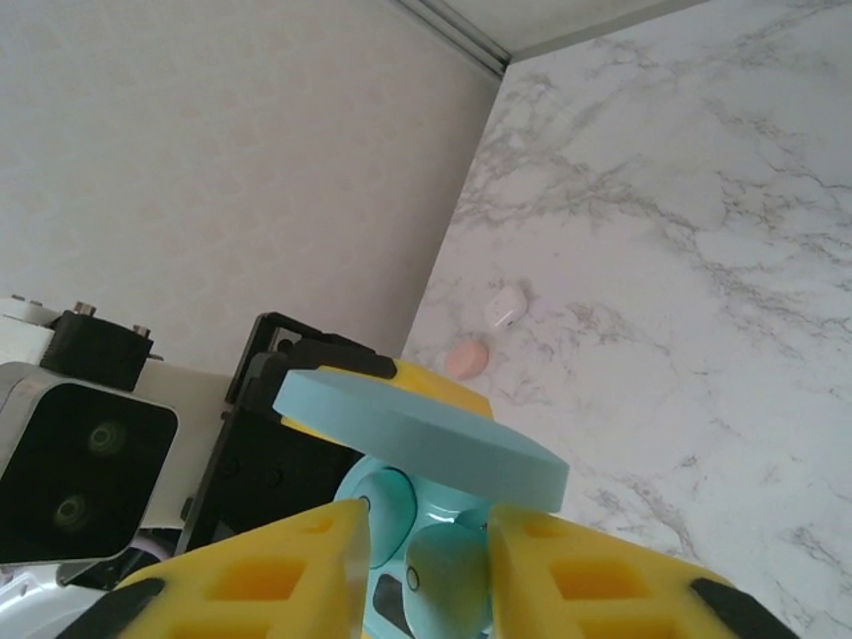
In this photo, of the whitish earbud at 507,309 and the lid, the one closer to the camera is the lid.
Measured across, the whitish earbud at 507,309 comes to 60 mm.
The pinkish earbud at 465,357 sits 636 mm from the camera.
